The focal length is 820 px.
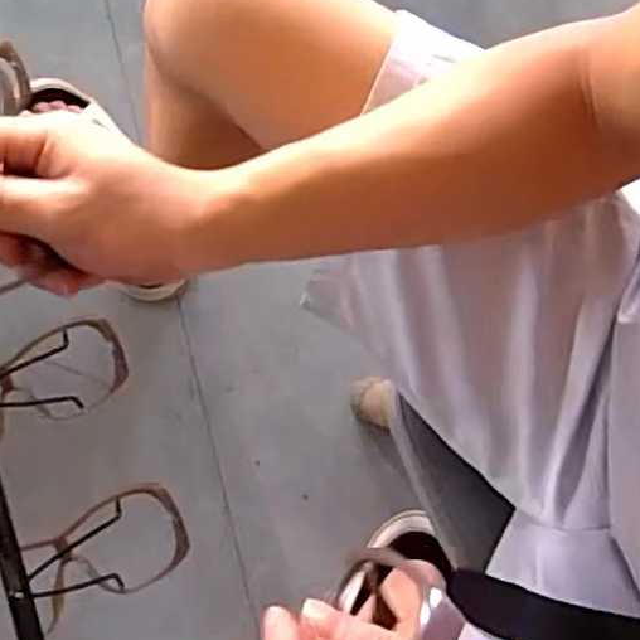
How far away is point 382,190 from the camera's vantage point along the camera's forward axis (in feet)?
1.21

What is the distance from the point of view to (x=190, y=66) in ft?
1.41

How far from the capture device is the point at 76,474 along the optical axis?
0.79 meters

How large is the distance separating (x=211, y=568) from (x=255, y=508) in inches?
2.64

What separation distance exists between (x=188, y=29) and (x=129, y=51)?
0.48 m

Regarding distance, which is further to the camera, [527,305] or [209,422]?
[209,422]

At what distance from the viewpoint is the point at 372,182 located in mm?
365

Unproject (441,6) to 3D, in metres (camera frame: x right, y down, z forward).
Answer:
(0.143, -0.369, 0.940)

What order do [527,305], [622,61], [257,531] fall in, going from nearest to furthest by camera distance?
1. [622,61]
2. [527,305]
3. [257,531]

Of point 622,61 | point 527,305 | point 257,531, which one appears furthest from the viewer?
point 257,531

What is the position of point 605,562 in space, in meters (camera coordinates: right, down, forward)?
(0.149, 0.125, 0.453)

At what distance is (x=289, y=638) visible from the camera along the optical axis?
0.31 metres

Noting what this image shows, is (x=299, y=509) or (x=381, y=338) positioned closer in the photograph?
(x=381, y=338)

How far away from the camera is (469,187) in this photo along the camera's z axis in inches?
14.89

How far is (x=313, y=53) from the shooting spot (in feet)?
1.40

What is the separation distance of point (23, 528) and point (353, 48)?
537 millimetres

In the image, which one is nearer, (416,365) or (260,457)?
(416,365)

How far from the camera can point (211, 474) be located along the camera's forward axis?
0.83 m

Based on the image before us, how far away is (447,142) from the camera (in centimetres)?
36.9

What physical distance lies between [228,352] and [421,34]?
1.495 ft

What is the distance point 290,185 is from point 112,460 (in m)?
0.53

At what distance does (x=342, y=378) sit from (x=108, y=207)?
1.736ft

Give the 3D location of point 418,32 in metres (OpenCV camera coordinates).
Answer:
(0.055, -0.159, 0.442)
